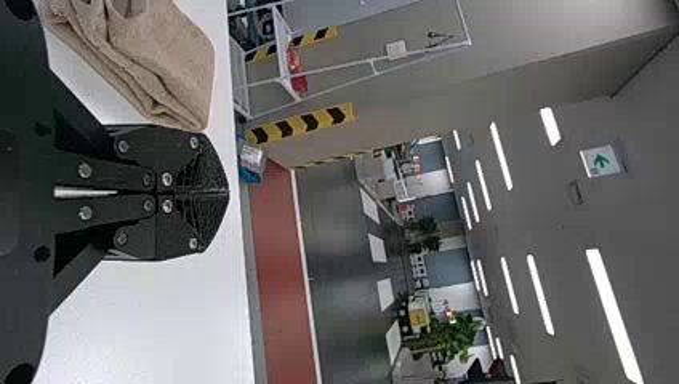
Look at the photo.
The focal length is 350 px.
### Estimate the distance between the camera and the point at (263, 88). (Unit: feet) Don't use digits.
Eight feet

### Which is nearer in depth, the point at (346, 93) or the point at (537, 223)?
The point at (346, 93)

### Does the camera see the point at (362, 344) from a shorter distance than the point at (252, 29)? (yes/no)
No

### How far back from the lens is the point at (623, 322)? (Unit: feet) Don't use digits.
Eleven feet

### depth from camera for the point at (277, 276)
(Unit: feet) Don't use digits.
Eight feet

